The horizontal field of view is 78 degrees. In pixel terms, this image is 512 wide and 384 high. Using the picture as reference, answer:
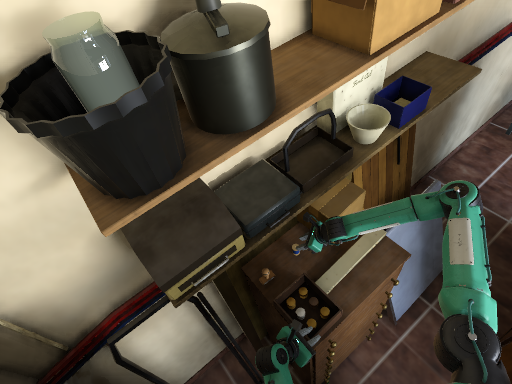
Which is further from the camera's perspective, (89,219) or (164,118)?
(89,219)

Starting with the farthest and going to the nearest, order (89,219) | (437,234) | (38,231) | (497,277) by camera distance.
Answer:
(497,277), (437,234), (89,219), (38,231)

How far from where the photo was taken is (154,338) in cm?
146.5

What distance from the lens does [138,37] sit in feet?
2.00

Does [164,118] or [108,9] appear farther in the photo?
[108,9]

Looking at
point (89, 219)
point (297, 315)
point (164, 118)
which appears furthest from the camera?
point (297, 315)

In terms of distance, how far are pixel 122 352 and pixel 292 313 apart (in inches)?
30.70

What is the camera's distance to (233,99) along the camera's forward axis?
0.66 metres

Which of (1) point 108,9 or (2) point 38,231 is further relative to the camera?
(2) point 38,231

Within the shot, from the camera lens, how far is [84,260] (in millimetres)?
955

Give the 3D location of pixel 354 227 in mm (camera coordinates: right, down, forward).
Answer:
(320, 115, 1024)

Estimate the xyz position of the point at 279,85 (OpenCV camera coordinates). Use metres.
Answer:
(0.061, -0.277, 0.820)

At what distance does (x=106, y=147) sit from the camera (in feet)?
1.67

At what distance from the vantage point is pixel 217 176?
111.3 centimetres

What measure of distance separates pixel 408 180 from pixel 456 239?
125.1 centimetres

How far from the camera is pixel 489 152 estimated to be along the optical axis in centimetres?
288.8

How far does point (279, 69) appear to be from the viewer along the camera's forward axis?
34.22 inches

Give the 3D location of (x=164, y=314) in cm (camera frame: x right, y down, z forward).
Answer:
(-40.7, 54.5, 140.3)

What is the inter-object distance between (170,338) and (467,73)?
1843 millimetres

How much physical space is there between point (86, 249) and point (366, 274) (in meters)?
0.99

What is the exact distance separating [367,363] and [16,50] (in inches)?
88.49

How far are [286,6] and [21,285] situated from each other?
1.07 m

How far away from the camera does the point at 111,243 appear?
98.3cm
